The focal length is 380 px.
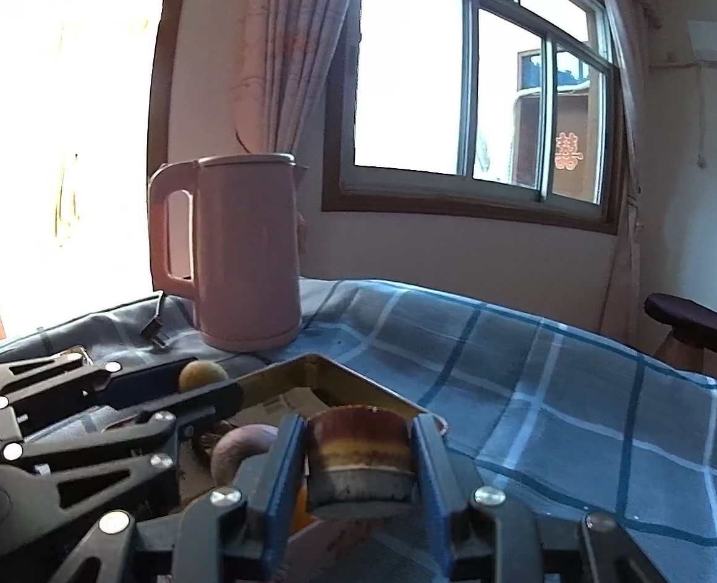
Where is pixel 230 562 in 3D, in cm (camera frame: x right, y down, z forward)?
(-2.5, 5.3, 5.7)

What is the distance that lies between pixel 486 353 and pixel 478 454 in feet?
0.453

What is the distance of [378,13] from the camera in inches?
45.34

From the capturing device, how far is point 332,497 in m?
0.094

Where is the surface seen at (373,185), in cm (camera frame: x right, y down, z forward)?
(5.2, -38.3, 132.4)

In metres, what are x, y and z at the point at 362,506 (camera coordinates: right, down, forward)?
(0.001, 0.060, 0.094)

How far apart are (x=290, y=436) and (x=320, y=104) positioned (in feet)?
3.903

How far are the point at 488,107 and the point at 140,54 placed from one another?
140.7cm

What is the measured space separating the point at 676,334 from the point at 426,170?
61.31 inches

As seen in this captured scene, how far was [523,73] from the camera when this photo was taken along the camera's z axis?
1514 millimetres

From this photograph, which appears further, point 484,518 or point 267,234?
point 267,234

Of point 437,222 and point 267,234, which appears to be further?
point 437,222

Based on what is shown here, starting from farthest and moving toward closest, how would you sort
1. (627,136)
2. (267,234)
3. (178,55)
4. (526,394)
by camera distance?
(627,136)
(178,55)
(267,234)
(526,394)

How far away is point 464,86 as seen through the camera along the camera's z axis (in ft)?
4.537

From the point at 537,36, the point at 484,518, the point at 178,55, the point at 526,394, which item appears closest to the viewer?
the point at 484,518

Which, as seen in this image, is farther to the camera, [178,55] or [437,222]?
[437,222]

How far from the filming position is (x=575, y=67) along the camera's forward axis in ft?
5.385

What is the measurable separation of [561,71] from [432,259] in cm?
139.2

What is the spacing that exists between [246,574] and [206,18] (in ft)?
4.188

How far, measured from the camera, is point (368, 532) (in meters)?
0.193

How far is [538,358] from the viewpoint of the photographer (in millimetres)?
372

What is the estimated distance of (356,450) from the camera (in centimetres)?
10.1

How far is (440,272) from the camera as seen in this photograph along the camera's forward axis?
149.1 centimetres
